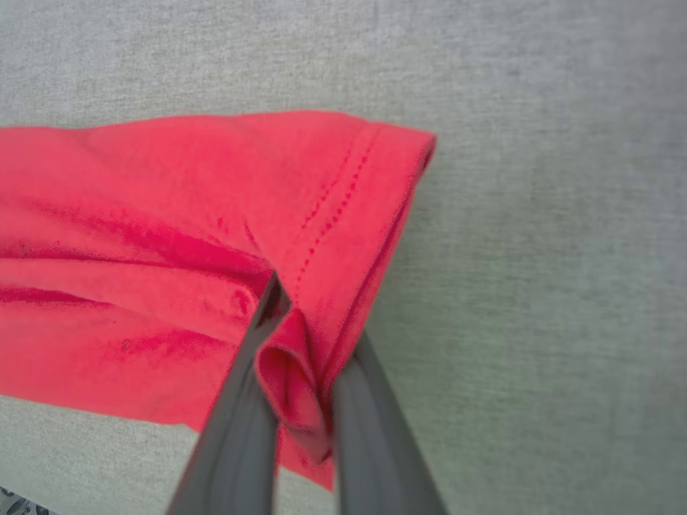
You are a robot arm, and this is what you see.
[request] Give a pixel on the garment, and its distance along the optical axis in centimetres. If it isn't there, say "n/a".
[reply] (94, 236), 14 centimeters
[request] Estimate the distance between the camera and the surface at (450, 35). No need to be exact.
[reply] Maybe 12 centimeters.
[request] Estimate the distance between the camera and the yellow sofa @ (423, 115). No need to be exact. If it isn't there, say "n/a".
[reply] n/a
